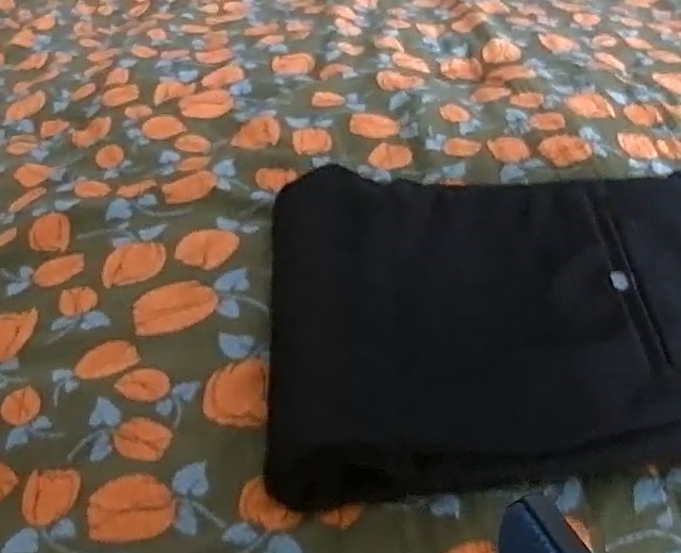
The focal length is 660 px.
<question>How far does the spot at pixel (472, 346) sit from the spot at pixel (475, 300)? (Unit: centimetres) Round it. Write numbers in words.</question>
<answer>Four centimetres.</answer>
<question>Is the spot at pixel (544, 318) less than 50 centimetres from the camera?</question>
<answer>Yes.</answer>
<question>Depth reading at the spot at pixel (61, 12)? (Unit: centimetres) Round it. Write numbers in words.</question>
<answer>Ninety centimetres.</answer>
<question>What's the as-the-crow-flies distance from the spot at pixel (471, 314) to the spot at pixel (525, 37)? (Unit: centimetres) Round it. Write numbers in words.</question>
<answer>Forty-seven centimetres.</answer>
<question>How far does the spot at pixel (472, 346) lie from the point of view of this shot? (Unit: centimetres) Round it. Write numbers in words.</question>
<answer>Thirty-three centimetres.</answer>
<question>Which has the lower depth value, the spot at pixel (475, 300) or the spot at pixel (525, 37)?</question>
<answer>The spot at pixel (475, 300).</answer>
